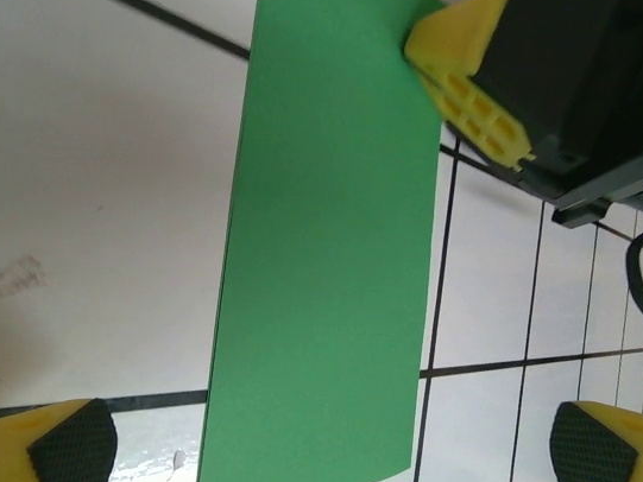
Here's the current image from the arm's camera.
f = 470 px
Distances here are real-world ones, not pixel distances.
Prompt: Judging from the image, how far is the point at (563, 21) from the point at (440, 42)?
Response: 4 centimetres.

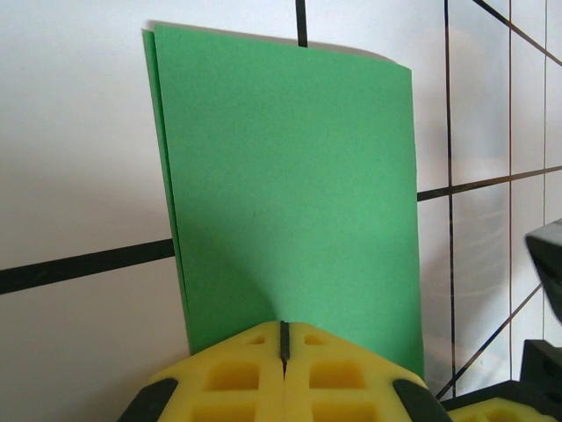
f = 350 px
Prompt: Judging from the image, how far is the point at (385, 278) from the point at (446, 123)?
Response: 9 centimetres.

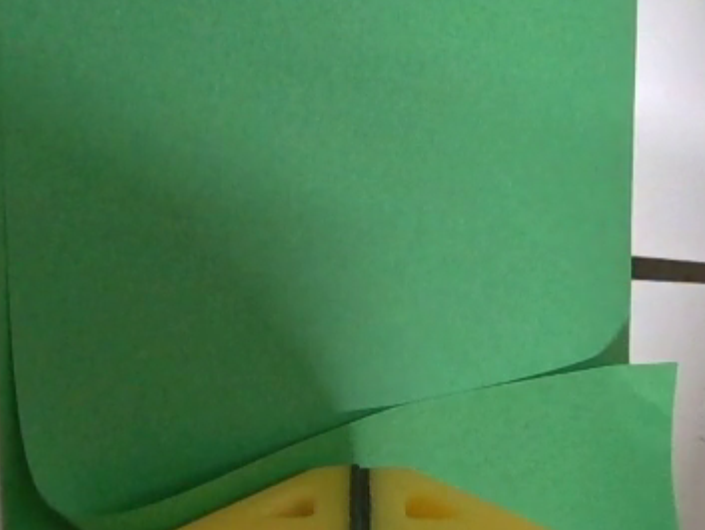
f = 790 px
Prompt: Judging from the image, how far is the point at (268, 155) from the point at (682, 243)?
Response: 9 centimetres.

